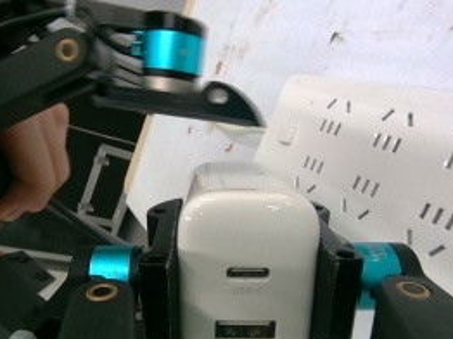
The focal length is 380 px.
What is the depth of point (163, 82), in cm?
10.9
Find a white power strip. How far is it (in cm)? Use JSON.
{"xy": [427, 166], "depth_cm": 17.8}
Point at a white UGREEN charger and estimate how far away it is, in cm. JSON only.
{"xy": [248, 222], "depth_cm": 8.0}
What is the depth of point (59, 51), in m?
0.101
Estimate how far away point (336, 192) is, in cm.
21.9
